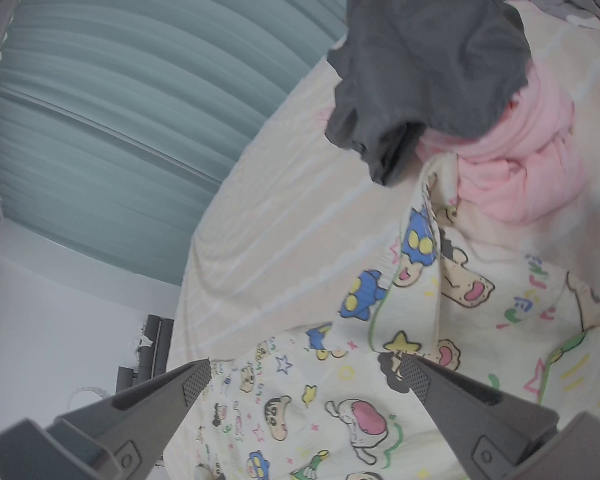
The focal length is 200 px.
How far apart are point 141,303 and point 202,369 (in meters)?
2.594

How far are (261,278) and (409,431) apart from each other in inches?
11.13

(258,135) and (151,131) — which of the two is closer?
(258,135)

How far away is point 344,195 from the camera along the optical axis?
244mm

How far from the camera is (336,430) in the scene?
0.373ft

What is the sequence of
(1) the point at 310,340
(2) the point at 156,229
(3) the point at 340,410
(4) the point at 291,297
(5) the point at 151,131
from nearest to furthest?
1. (3) the point at 340,410
2. (1) the point at 310,340
3. (4) the point at 291,297
4. (5) the point at 151,131
5. (2) the point at 156,229

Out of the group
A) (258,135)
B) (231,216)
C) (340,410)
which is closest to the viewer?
(340,410)

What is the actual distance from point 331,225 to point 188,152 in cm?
139.1

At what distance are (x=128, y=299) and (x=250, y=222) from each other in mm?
2339

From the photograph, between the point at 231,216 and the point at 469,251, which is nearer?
the point at 469,251

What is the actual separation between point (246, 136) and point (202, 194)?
574 mm

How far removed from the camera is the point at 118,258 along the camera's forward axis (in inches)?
68.85

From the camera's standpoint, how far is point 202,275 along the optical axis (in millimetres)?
671

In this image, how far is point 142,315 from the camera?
5.916 feet

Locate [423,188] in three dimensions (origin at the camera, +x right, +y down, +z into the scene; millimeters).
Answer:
(84, -37, 125)

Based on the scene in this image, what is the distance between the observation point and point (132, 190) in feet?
4.261

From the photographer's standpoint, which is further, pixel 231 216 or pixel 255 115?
pixel 255 115

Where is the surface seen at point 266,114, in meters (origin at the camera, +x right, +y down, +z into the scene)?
(-0.207, -0.783, 1.144)

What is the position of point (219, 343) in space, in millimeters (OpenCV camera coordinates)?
(-164, 206, 357)

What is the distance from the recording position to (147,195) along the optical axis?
1.362 meters

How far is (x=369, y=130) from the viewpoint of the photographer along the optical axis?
107 millimetres

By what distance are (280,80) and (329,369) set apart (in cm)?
135.6

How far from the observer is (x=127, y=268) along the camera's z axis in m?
1.882
